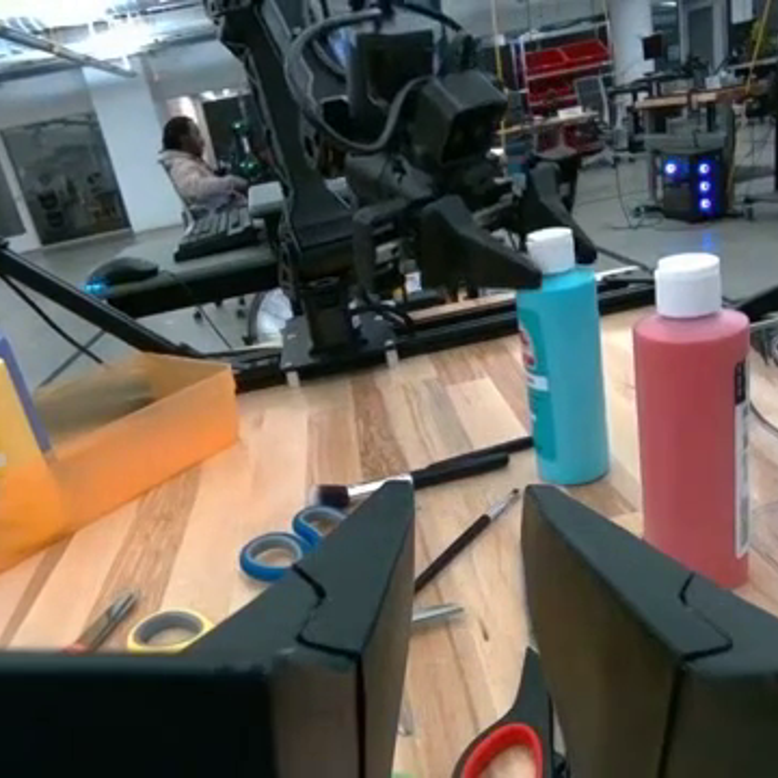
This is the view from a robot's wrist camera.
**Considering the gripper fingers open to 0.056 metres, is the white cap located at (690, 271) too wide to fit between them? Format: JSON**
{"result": false}

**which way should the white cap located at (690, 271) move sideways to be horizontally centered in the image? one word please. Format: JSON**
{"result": "left"}

